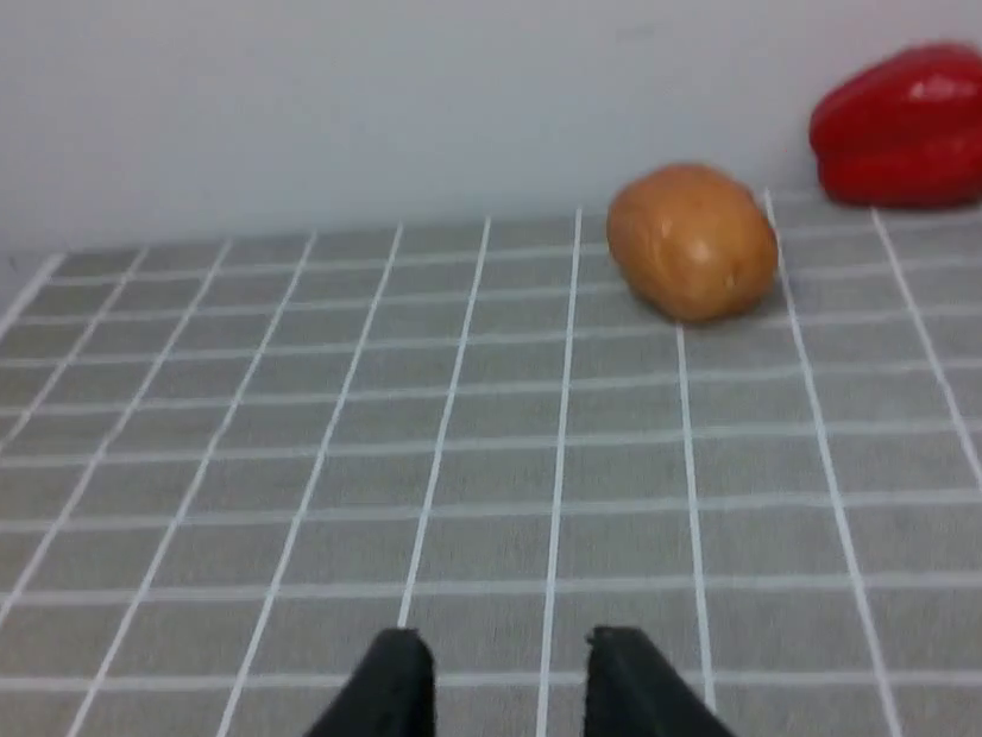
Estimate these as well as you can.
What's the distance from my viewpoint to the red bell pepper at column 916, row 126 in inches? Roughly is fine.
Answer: ~19 inches
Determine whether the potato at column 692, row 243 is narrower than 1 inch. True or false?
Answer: False
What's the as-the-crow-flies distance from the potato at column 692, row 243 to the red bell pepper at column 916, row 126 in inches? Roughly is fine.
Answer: ~5 inches
